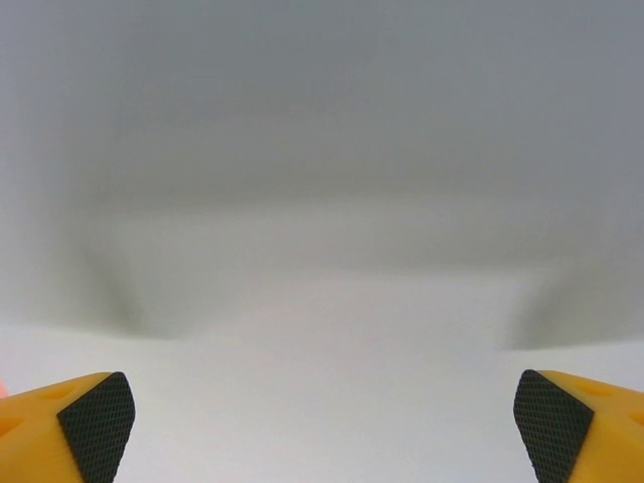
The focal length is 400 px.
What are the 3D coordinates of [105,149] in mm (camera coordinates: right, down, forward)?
(-44, -20, 82)

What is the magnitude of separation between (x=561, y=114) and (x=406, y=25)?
35 mm

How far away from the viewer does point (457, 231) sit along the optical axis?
8.8 cm

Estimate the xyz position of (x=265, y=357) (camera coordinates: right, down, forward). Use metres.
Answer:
(-0.014, 0.031, 0.108)

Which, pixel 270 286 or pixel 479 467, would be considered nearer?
pixel 270 286

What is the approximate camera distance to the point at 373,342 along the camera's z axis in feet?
0.340

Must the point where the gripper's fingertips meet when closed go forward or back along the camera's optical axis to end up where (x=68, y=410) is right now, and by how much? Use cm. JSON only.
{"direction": "back", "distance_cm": 2.0}

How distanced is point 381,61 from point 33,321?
10.9cm

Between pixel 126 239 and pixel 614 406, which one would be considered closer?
pixel 614 406

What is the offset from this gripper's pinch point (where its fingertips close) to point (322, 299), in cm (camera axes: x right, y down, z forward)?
(0.0, -2.1, 0.5)

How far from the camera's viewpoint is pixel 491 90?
0.242 ft

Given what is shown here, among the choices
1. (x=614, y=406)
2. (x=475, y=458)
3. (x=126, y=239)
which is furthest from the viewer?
(x=475, y=458)

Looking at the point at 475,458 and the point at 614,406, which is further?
the point at 475,458

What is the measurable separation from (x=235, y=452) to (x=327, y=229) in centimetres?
8.6

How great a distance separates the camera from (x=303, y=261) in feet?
0.305

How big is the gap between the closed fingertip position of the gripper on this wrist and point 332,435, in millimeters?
38

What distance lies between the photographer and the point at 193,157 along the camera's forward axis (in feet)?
0.270

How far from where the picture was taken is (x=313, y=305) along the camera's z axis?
99 millimetres

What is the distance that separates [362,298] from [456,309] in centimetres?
2.3

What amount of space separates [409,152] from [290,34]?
0.104ft

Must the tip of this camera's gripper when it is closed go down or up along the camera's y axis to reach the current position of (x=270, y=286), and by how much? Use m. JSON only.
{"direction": "up", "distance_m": 0.024}

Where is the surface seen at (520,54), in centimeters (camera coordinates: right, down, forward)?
(3.7, -3.4, 7.1)

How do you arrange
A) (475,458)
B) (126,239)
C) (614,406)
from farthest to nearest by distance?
(475,458), (126,239), (614,406)

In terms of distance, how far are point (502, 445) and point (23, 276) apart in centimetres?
14.4

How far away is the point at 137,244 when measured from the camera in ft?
0.303

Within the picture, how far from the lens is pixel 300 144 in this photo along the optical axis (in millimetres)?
80

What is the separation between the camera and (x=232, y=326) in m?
0.103
